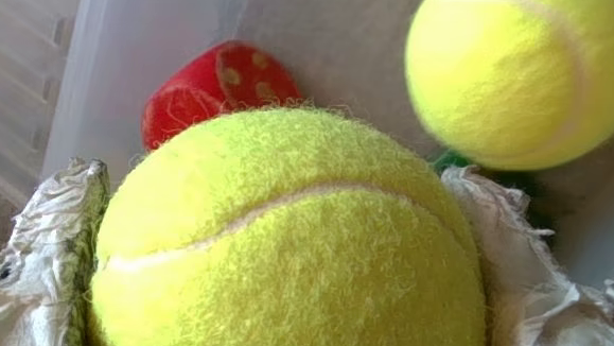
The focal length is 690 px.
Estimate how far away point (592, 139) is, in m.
0.190
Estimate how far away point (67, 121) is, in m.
0.376
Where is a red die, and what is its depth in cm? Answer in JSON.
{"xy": [218, 87], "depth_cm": 25.6}
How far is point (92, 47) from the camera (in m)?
0.347
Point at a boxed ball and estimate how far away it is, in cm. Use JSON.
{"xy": [530, 50], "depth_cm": 18.5}
